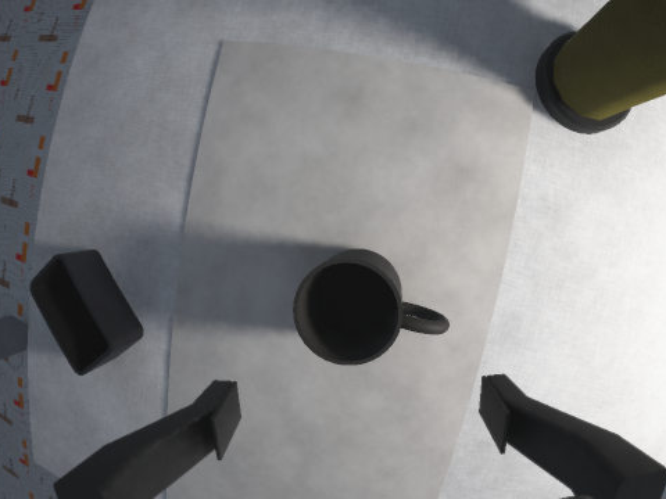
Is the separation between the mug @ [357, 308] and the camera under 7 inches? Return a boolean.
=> false
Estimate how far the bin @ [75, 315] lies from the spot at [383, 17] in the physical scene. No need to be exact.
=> 16 inches
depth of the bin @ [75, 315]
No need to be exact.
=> 16 inches
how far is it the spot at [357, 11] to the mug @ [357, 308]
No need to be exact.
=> 10 inches
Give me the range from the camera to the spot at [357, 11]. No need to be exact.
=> 14 inches
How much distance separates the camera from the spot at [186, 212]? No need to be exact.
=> 15 inches
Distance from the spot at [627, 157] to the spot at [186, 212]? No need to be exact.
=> 16 inches
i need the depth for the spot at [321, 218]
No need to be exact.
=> 14 inches
